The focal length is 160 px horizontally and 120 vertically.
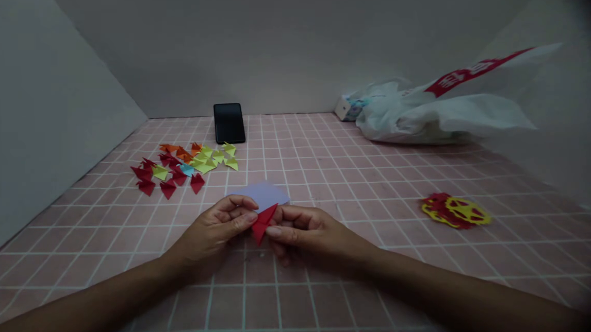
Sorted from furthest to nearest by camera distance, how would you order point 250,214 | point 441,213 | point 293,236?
point 441,213, point 250,214, point 293,236

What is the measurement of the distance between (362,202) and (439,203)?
12.7 centimetres

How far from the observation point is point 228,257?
198 millimetres

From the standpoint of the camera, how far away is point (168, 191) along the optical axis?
26.1cm

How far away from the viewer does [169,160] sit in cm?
30.2

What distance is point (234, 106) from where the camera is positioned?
0.446m

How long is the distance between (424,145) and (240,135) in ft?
1.541

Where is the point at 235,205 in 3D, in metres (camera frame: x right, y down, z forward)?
(-0.079, 0.069, 0.197)

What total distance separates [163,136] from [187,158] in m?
0.171

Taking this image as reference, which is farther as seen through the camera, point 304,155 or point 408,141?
point 408,141

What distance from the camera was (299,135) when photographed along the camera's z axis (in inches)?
18.38

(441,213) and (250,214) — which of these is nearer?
(250,214)

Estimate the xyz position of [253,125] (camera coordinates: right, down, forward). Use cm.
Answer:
(-13.2, -16.7, 48.5)

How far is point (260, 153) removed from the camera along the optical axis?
38.6cm

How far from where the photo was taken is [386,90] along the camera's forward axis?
0.527 metres

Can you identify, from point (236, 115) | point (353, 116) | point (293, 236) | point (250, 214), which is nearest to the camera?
point (293, 236)

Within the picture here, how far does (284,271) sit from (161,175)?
0.322m

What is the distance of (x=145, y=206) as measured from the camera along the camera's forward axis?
0.229 meters

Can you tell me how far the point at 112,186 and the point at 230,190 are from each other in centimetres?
24.8

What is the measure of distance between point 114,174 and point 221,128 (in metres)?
0.283

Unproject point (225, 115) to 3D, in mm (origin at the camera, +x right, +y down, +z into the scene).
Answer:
(-191, -187, 420)

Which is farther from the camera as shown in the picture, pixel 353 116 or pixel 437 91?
pixel 353 116

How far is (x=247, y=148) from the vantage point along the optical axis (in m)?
0.394
